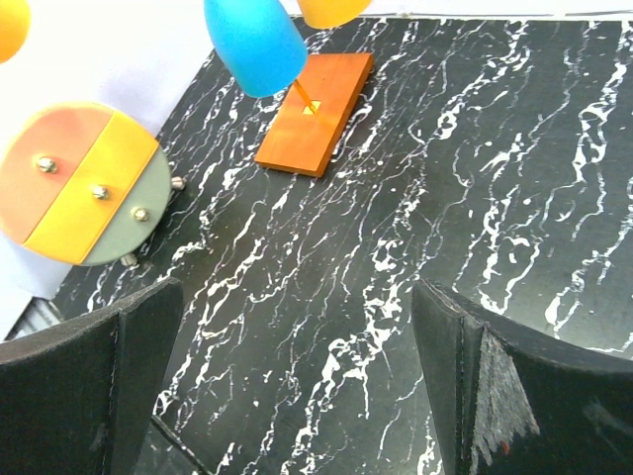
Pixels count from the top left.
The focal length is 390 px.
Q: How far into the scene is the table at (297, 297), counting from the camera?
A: Approx. 19.8 inches.
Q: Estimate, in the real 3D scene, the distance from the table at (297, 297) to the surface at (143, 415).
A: Approx. 15.4 inches.
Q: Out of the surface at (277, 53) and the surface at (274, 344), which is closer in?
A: The surface at (277, 53).
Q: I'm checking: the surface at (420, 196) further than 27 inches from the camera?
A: No.
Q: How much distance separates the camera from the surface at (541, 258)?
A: Approx. 15.5 inches.
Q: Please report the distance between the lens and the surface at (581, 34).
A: Approx. 18.6 inches.
